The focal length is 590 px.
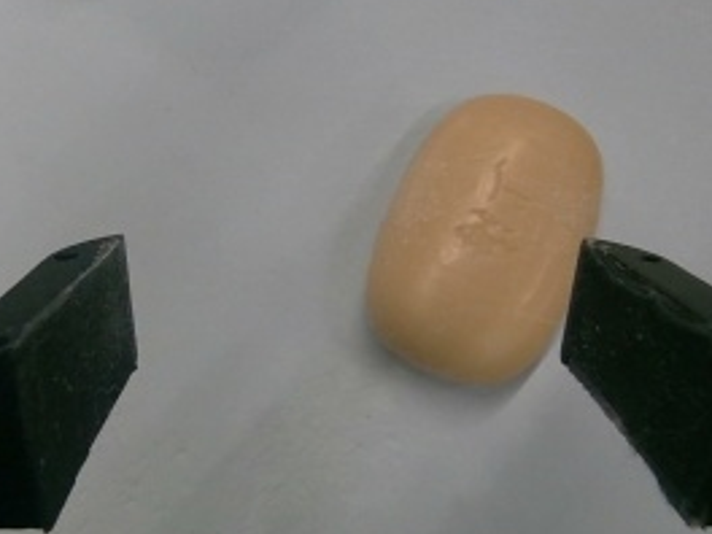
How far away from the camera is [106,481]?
0.545ft

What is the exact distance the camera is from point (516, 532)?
16.6cm

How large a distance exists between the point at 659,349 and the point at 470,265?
7.9 centimetres

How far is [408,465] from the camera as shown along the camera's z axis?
0.17 meters

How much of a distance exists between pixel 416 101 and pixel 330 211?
52 millimetres

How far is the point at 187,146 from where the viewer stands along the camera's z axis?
203mm

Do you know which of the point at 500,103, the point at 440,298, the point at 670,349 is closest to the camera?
the point at 670,349

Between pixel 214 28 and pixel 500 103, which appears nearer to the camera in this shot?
pixel 500 103

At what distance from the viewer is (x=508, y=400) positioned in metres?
0.18

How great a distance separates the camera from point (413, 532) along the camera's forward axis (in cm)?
16.5

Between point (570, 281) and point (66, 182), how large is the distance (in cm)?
16.6

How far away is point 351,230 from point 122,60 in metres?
0.11

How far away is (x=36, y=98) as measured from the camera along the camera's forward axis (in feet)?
0.68

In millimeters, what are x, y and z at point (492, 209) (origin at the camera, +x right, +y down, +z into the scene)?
(38, -16, 168)

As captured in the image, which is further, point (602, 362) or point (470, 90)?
point (470, 90)

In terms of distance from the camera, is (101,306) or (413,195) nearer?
(101,306)

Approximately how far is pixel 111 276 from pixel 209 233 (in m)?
0.10

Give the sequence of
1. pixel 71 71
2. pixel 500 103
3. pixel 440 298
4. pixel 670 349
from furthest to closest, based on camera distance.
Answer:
1. pixel 71 71
2. pixel 500 103
3. pixel 440 298
4. pixel 670 349

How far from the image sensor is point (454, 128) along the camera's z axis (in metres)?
0.18

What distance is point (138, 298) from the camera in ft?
0.61

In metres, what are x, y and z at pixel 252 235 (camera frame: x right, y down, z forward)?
(-0.035, -0.010, 0.193)

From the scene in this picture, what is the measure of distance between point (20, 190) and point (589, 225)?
18.5 cm

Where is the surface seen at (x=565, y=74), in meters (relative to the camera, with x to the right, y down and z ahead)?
(0.074, -0.069, 0.217)
